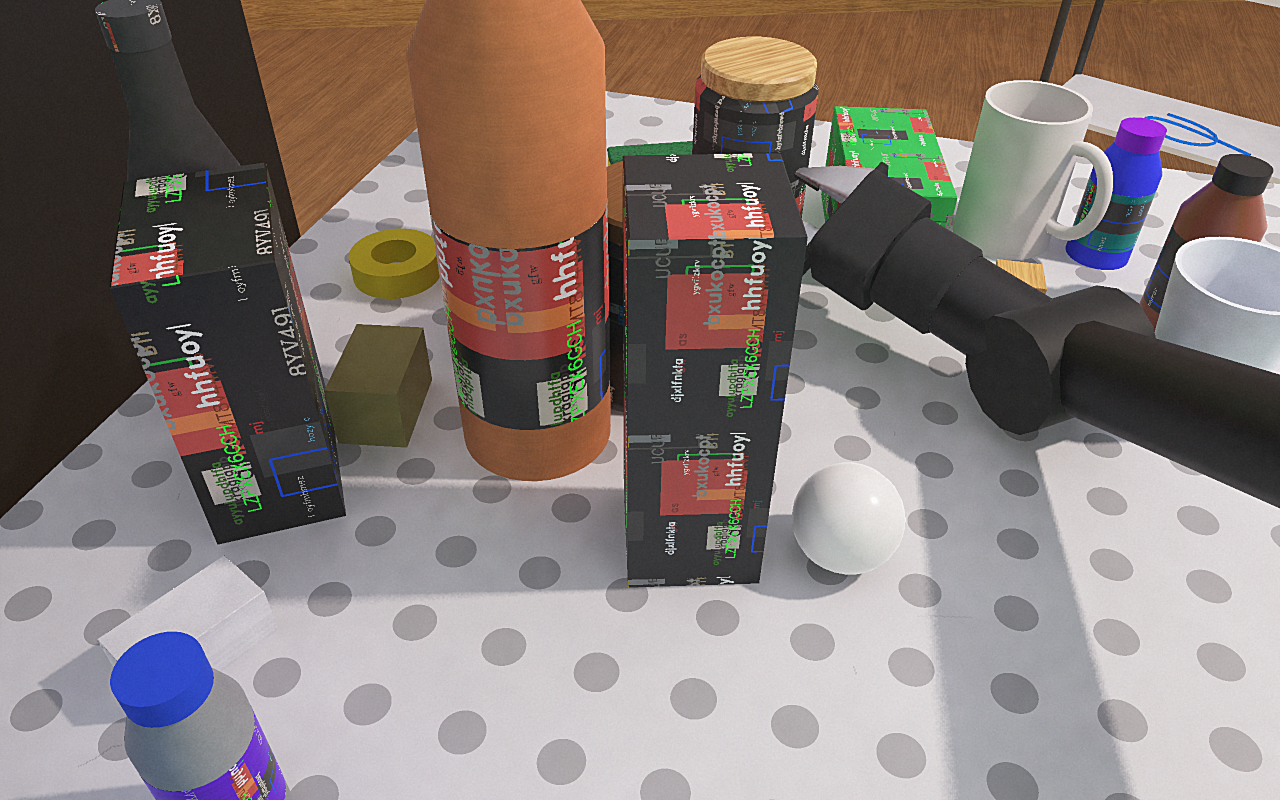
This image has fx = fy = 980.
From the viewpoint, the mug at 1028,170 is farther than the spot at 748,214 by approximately 309 millimetres.
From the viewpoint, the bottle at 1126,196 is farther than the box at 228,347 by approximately 239 millimetres.
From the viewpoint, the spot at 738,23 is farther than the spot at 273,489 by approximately 2858 millimetres.
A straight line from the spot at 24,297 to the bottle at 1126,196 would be 884 millimetres long.
